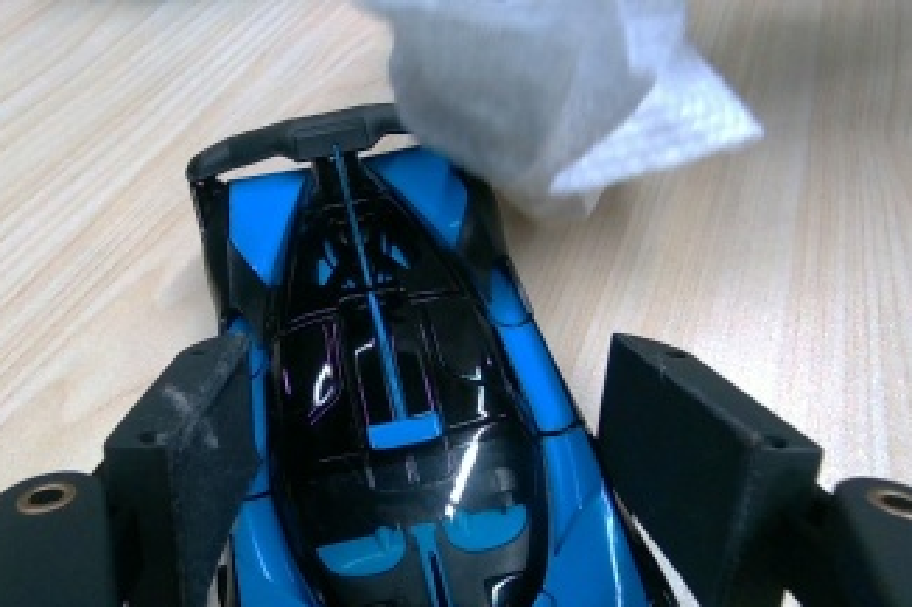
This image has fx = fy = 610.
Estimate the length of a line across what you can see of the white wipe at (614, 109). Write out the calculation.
Real span: about 6.9 cm
Endpoints: (398, 109), (742, 109)
Apparent span = 742 - 398 = 344 px
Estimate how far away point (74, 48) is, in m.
0.241
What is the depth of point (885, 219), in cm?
15.8
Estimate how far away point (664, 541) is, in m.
0.080
